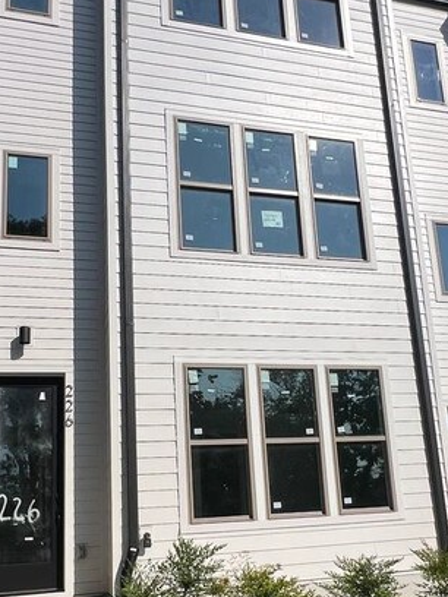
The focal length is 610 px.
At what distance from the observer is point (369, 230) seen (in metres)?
8.57

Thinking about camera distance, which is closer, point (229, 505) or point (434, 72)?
point (229, 505)

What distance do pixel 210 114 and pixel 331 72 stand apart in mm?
2113

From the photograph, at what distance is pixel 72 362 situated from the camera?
7272 mm

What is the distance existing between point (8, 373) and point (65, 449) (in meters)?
1.10

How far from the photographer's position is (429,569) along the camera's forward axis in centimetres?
554

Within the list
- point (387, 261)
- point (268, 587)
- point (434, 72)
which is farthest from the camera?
point (434, 72)

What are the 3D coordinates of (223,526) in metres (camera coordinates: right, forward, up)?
(-0.01, 6.57, -2.57)

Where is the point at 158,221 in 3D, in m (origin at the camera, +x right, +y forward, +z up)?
(-0.80, 7.67, 0.89)

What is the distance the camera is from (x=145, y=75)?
831 centimetres

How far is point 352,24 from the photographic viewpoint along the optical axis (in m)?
9.70

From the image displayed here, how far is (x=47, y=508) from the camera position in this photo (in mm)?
6721

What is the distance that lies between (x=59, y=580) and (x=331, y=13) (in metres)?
8.70

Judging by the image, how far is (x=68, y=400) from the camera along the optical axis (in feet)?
23.4

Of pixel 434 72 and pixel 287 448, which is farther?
pixel 434 72

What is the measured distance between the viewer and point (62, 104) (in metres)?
8.41

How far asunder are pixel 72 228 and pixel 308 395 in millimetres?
3634

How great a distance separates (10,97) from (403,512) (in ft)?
23.8

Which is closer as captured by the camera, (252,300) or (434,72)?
(252,300)

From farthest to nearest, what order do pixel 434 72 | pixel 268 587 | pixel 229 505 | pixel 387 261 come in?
pixel 434 72 → pixel 387 261 → pixel 229 505 → pixel 268 587

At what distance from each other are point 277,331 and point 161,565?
10.4 ft

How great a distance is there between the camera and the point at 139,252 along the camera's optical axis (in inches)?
293

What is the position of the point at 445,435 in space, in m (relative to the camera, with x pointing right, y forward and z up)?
(2.93, 7.87, -1.83)
